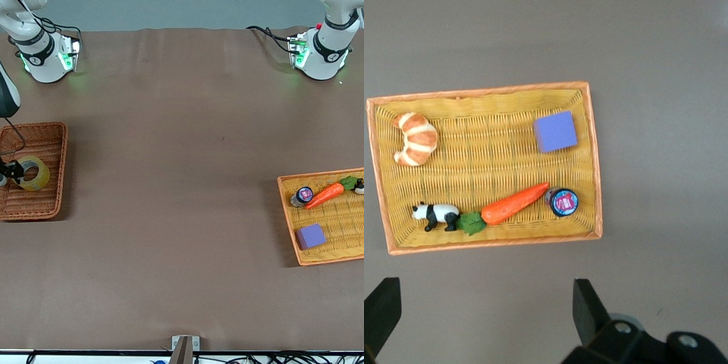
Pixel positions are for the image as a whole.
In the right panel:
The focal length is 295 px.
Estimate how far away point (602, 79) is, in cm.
57.7
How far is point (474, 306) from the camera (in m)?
0.608
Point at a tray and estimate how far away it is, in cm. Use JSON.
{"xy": [382, 182], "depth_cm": 53.1}
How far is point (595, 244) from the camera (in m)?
0.602
